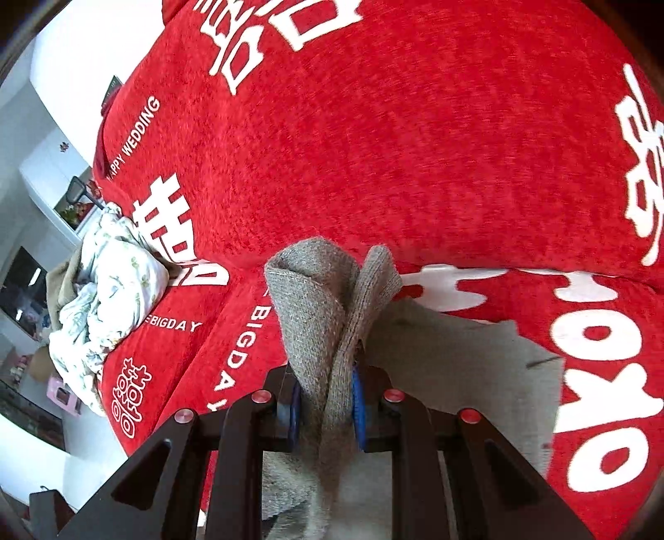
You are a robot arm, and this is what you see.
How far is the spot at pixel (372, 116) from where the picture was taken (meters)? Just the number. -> 0.186
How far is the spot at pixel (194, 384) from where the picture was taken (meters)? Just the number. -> 0.337
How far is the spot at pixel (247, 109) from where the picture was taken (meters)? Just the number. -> 0.236
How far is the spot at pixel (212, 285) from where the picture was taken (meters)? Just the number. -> 0.548
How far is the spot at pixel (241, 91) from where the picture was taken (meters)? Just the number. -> 0.229
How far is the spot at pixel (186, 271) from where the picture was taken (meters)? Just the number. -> 0.635
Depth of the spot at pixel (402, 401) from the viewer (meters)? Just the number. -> 0.073
